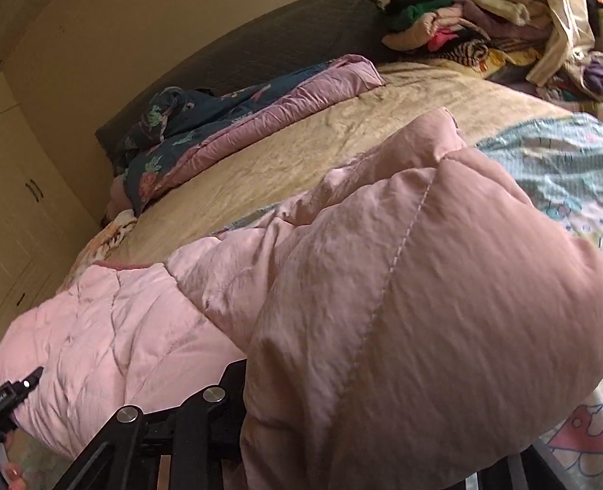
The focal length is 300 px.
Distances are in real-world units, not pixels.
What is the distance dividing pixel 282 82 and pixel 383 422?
1.263 meters

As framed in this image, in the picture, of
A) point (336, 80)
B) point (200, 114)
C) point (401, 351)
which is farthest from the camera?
point (200, 114)

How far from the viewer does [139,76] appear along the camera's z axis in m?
1.682

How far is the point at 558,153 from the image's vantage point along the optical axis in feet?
0.873

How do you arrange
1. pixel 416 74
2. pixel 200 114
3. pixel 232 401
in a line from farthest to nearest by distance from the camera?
pixel 200 114 → pixel 416 74 → pixel 232 401

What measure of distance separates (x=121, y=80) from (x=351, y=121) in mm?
2027

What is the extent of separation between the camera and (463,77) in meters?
0.663

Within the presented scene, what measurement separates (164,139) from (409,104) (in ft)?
3.752

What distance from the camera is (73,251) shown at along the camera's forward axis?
2046 millimetres

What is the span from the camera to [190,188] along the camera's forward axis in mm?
998

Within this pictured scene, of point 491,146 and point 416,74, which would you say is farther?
point 416,74

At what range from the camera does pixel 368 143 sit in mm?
561

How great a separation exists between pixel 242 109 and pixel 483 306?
4.090 ft

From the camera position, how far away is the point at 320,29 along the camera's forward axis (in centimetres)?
142.9

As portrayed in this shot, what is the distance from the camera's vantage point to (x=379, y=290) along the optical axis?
2.36 inches

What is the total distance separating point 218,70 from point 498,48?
1588 millimetres

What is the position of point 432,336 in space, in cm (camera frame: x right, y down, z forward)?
(2.4, 1.7, 4.9)

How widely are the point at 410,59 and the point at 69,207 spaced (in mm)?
2940

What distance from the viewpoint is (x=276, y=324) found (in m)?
0.071

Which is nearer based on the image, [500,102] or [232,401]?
[232,401]

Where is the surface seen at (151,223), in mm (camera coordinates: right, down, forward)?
(-528, -81, 938)

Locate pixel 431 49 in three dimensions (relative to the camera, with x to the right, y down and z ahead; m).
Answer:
(0.605, -0.964, 1.087)

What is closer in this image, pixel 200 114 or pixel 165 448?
pixel 165 448
